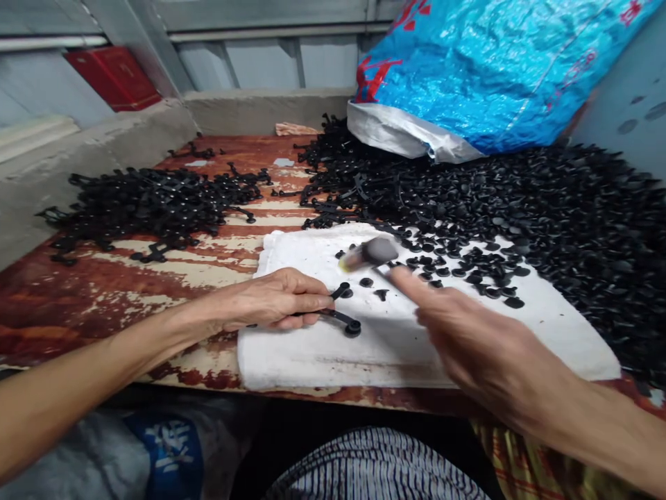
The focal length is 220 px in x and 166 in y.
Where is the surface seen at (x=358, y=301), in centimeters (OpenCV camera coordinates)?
(2.9, 7.9, 24.7)

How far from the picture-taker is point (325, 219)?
1.206 ft

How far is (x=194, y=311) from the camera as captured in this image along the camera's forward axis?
15.2 centimetres

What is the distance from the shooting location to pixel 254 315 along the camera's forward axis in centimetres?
16.3

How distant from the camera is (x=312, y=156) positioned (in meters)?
0.525

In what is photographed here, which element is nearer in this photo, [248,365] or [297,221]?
[248,365]

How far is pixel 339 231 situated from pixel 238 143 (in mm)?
575

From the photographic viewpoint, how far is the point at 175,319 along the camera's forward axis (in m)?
0.149

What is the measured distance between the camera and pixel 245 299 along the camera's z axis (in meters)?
0.162

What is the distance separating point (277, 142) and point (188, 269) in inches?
22.10

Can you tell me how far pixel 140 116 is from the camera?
52.2cm

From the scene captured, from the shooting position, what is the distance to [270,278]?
18.8 cm

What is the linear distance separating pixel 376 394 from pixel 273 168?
0.577m

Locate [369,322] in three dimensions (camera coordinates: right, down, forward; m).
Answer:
(0.039, 0.103, 0.231)

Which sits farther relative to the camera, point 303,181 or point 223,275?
point 303,181

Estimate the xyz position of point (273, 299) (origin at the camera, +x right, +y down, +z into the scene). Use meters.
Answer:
(-0.047, 0.052, 0.171)

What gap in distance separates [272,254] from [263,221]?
0.118 m

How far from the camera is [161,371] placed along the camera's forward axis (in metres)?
0.218

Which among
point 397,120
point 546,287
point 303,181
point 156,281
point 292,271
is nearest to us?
point 292,271

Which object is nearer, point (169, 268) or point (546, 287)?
point (546, 287)

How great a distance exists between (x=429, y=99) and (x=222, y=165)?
1.563ft

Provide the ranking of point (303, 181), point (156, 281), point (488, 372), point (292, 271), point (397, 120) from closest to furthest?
point (488, 372) → point (292, 271) → point (156, 281) → point (397, 120) → point (303, 181)

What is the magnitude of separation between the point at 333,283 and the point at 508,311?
194 mm
